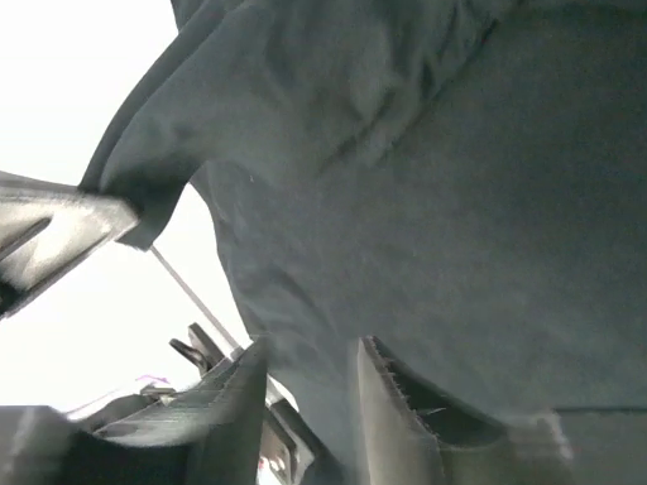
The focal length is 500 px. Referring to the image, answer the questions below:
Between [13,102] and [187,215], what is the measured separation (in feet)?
0.769

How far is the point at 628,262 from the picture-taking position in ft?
0.510

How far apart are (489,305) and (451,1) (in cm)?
11.6

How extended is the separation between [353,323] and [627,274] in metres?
0.160

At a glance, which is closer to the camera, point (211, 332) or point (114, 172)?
point (114, 172)

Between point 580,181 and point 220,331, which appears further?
point 220,331

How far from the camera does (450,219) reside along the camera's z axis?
20.6cm

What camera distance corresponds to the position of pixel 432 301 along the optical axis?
0.232 metres

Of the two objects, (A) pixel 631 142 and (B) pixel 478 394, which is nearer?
(A) pixel 631 142

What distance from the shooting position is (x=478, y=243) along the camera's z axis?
19.9 cm

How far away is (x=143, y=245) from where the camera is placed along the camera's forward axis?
0.238 meters

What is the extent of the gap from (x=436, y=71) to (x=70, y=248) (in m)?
0.182

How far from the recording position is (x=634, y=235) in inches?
6.00

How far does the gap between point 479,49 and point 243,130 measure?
0.336 ft

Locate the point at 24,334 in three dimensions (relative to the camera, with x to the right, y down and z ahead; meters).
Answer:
(-0.412, 0.126, 0.648)

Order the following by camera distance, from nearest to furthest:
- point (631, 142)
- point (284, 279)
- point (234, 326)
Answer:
point (631, 142) → point (284, 279) → point (234, 326)

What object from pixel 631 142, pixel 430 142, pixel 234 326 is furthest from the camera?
pixel 234 326

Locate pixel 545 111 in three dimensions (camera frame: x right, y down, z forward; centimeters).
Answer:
(7.2, -4.2, 16.1)

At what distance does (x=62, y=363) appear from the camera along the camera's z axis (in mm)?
708

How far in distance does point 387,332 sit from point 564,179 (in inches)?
5.26

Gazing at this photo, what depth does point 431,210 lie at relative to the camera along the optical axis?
213mm

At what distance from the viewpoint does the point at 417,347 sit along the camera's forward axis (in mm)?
253

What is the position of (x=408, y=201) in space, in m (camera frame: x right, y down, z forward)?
(0.038, -0.018, 0.221)
